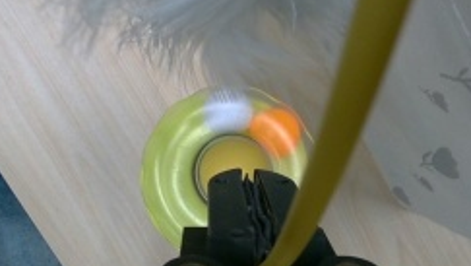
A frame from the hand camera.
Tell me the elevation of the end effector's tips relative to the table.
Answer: The fingertips are 0.235 meters off the table.
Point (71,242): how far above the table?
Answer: Point (71,242) is 0.000 meters above the table.
